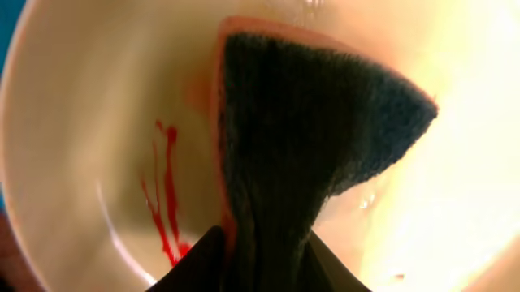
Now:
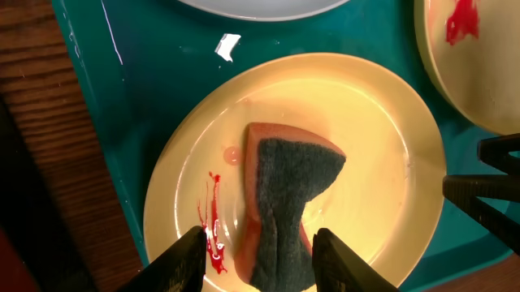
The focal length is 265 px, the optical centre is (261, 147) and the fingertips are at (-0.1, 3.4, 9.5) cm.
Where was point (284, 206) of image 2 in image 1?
[276, 201]
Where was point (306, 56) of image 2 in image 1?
out of view
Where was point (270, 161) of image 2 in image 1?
[249, 90]
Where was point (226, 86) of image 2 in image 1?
out of view
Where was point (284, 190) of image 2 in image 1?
[278, 164]
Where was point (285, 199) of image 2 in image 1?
[279, 185]
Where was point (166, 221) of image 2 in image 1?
[74, 209]
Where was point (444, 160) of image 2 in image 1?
out of view
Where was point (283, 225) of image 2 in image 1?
[268, 240]
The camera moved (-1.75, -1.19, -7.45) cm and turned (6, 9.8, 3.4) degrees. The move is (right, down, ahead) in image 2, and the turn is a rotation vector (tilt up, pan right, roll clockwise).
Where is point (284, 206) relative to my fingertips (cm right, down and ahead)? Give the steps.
Same point in image 1: (276, 201)
Lens distortion: small
Corrected for the turn = (276, 201) rotated by (-6, -9.8, -3.4) degrees = (234, 231)
Disparity in x = 234 - 284 = -50 px
Pixels from centre = 234 - 261 = -27 px
Depth = (focal length * move right - pixels from centre * move ahead) / disparity = (265 * (-1.75) - (-27) * (-7.45)) / (-50) = (-463.75 - 201.15) / (-50) = -664.9 / (-50) = 13.3 cm
Right of the camera = (x - centre x) * depth / focal length = (284 - 261) * 13.3 / 265 = 1.2 cm
Down from the camera = (y - centre y) * depth / focal length = (206 - 147) * 13.3 / 265 = 3.0 cm
Offset = (right, down, depth) - fingertips = (1.2, 3.0, 13.3) - (-0.1, 3.4, 9.5) = (1.3, -0.4, 3.8) cm
Would the fingertips close on that exact spot? no
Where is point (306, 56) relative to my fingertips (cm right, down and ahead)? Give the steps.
Same point in image 1: out of view, so can't triangulate
Estimated depth ~ 13.6 cm
Right of the camera = (x - centre x) * depth / focal length = (306 - 261) * 13.6 / 265 = 2.3 cm
Down from the camera = (y - centre y) * depth / focal length = (56 - 147) * 13.6 / 265 = -4.7 cm
Offset = (right, down, depth) - fingertips = (2.3, -4.7, 13.6) - (-0.1, 3.4, 9.5) = (2.4, -8.1, 4.1) cm
Would the fingertips close on that exact spot? no
